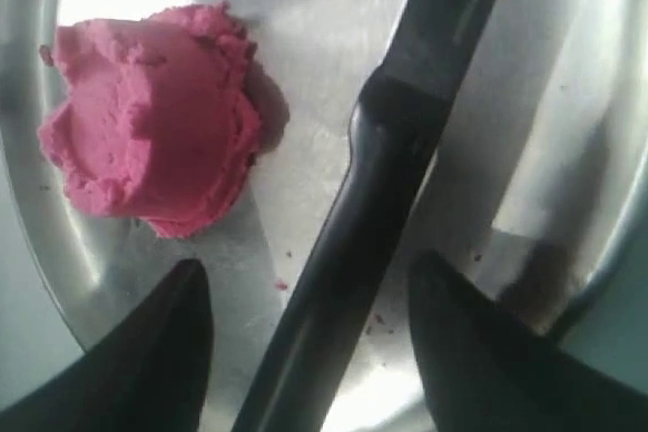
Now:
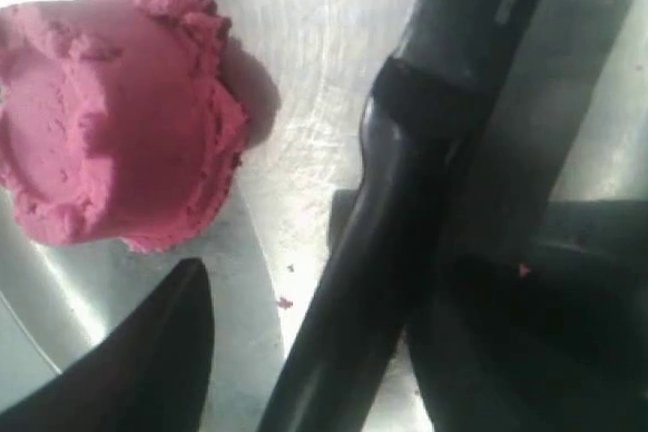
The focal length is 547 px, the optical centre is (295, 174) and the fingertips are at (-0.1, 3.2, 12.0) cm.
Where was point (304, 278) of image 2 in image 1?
[298, 263]
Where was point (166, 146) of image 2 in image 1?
[196, 141]
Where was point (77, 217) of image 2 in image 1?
[118, 190]
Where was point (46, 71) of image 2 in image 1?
[106, 74]
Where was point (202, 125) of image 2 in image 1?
[225, 127]
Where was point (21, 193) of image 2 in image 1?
[74, 172]
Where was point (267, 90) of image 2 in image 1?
[281, 105]
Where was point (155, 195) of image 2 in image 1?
[182, 180]
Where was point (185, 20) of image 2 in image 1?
[220, 41]
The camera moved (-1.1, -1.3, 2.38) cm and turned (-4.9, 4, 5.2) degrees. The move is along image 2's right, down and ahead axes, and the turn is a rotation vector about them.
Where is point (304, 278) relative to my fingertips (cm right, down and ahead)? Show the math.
Same point in image 1: (298, 263)
Lens distortion: small
Without the rotation = (298, 263) rotated by (4.9, -4, -5.2) degrees = (266, 217)
Parallax in y = 217 - 278 = -61 px
Pixels from centre = 217 - 174 = 43 px
Depth = (focal length * move down - pixels from centre * move ahead) / parallax = (547 * (-1.3) - 43 * 2.38) / (-61) = (-711.1 - 102.34) / (-61) = -813.44 / (-61) = 13.3 cm
Right of the camera = (x - centre x) * depth / focal length = (304 - 295) * 13.3 / 547 = 0.2 cm
Down from the camera = (y - centre y) * depth / focal length = (278 - 174) * 13.3 / 547 = 2.5 cm
Offset = (right, down, depth) - fingertips = (0.2, 2.5, 13.3) - (-0.1, 3.2, 12.0) = (0.3, -0.7, 1.3) cm
Between the fingers? maybe
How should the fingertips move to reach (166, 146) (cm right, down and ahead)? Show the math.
Same point in image 1: (196, 141)
Lens distortion: small
Without the rotation = (196, 141) rotated by (4.9, -4, -5.2) degrees = (150, 104)
Parallax in y = 104 - 146 = -42 px
Pixels from centre = 104 - 174 = -70 px
Depth = (focal length * move down - pixels from centre * move ahead) / parallax = (547 * (-1.3) - (-70) * 2.38) / (-42) = (-711.1 - (-166.6)) / (-42) = -544.5 / (-42) = 13.0 cm
Right of the camera = (x - centre x) * depth / focal length = (166 - 295) * 13.0 / 547 = -3.1 cm
Down from the camera = (y - centre y) * depth / focal length = (146 - 174) * 13.0 / 547 = -0.7 cm
Offset = (right, down, depth) - fingertips = (-3.1, -0.7, 13.0) - (-0.1, 3.2, 12.0) = (-3.0, -3.9, 1.0) cm
Between the fingers? no
